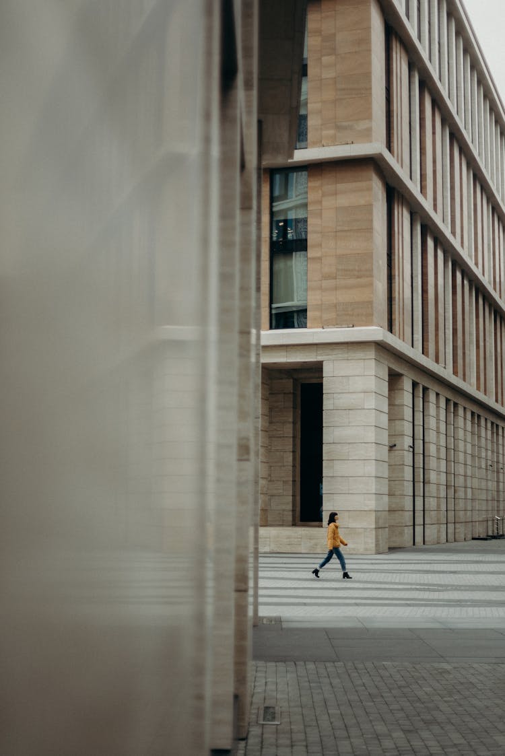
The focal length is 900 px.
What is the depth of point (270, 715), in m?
7.189
